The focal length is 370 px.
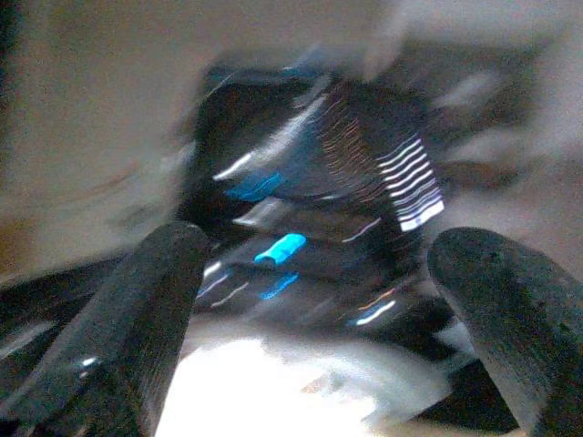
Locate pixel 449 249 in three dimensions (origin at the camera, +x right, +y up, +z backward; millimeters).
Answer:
(39, -9, -92)

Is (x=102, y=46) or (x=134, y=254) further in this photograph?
(x=102, y=46)

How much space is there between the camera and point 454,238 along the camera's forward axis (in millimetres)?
91

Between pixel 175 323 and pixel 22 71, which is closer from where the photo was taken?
pixel 175 323

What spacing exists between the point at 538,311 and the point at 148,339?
0.224 feet

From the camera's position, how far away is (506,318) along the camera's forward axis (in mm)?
71

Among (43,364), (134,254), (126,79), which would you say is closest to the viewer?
(43,364)

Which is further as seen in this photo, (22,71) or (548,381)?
(22,71)

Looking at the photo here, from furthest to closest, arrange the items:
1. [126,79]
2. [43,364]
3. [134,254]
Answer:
[126,79] → [134,254] → [43,364]

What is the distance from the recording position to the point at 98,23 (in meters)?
0.843

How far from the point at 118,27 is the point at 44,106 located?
24.9cm

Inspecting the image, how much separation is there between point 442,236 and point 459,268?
1.3 centimetres

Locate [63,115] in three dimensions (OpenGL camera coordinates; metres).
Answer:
(-0.523, 0.225, -0.832)

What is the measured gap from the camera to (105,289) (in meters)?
0.070

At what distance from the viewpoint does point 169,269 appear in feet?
0.242

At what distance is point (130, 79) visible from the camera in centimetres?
80.9

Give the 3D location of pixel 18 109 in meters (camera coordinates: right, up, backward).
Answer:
(-0.632, 0.240, -0.842)

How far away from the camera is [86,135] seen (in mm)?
812

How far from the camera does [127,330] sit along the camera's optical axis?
60 millimetres

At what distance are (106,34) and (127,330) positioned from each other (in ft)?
3.200

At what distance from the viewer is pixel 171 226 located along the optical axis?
0.313 feet

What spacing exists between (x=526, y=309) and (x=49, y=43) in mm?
1070

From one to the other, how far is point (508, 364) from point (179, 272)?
0.230 feet
